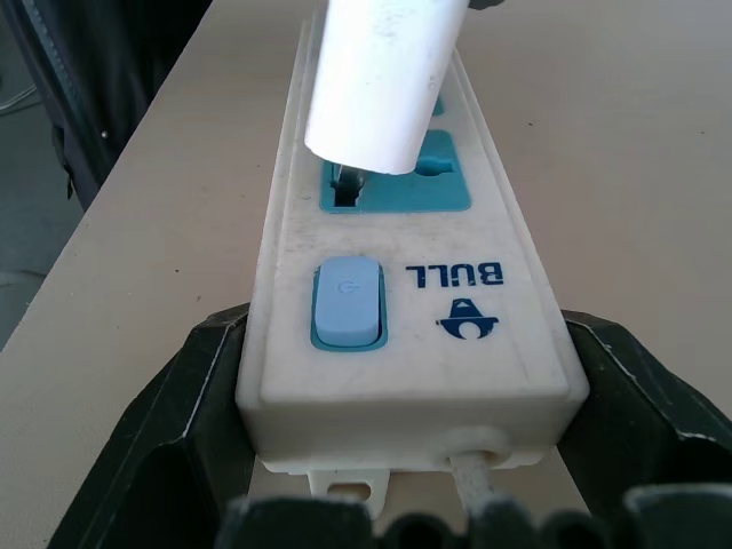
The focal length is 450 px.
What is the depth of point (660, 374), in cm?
6.6
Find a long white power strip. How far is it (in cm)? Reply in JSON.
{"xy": [469, 366], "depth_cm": 7.2}
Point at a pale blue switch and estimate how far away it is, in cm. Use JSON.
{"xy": [347, 292], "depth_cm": 7.8}
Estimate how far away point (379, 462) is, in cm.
8.1
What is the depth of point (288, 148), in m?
0.113
